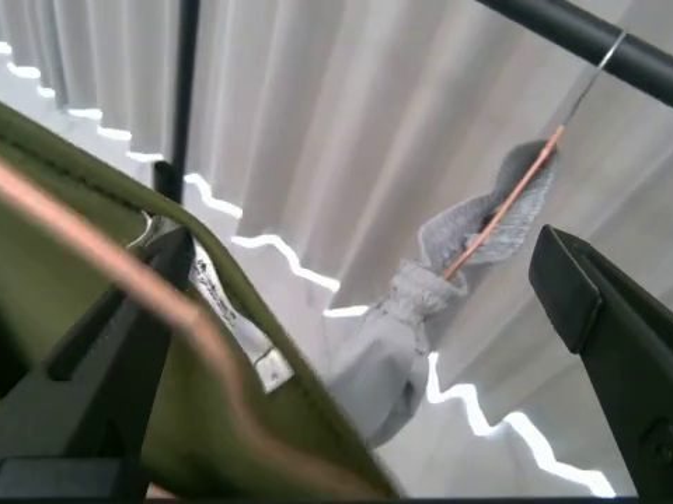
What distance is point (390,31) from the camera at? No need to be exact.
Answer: ~0.98 m
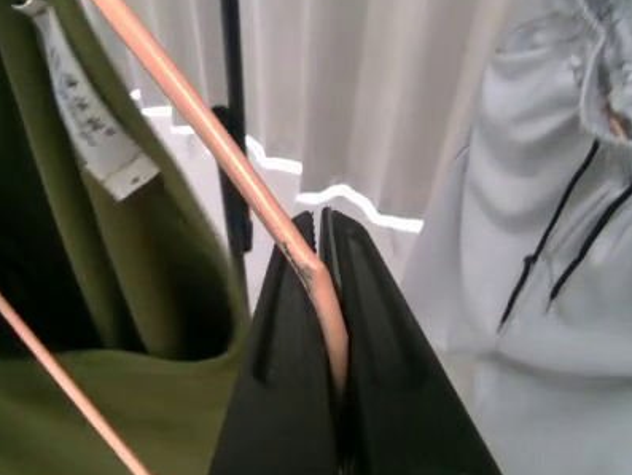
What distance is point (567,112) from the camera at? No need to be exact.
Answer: ~0.43 m
